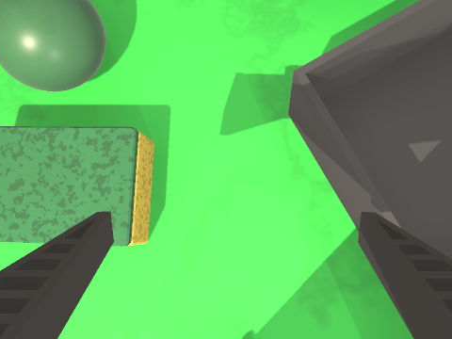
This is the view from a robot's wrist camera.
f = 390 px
side offset from the gripper to the bin at pixel <435, 130> - 122 millimetres right
closest to end effector among the sponge at pixel <54, 183> and the ball at pixel <46, 41> - The sponge
the bin at pixel <435, 130> ahead of fingertips along the gripper's axis - 100 millimetres
up-down alignment to the bin at pixel <435, 130>, tool frame - 15 millimetres up
required lateral move for the spot at pixel <0, 149> - Left
delta to the spot at pixel <82, 125> (gripper frame) - 105 millimetres left, 12 millimetres up, 127 millimetres forward
the spot at pixel <315, 197> ahead of fingertips along the gripper's axis - 91 millimetres
